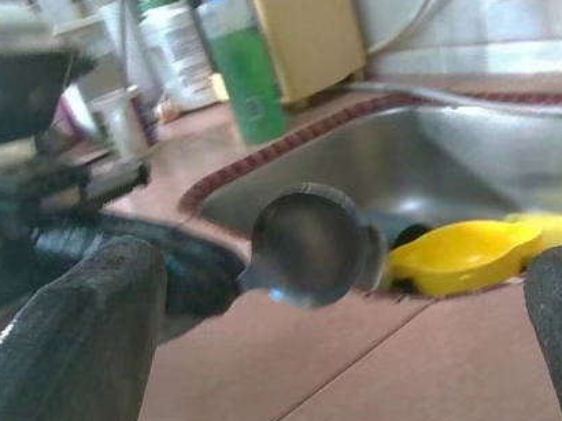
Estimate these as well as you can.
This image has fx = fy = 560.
camera range gap the point at [398, 268] over the point at [344, 233]: 14.0 in
front-most of the point at [226, 294], the point at [374, 117]: the point at [226, 294]
the point at [344, 233] distance from the point at [442, 344]: 5.4 in
range to the point at [557, 206]: 22.4 in
the point at [442, 344] distance to camera: 10.3 in
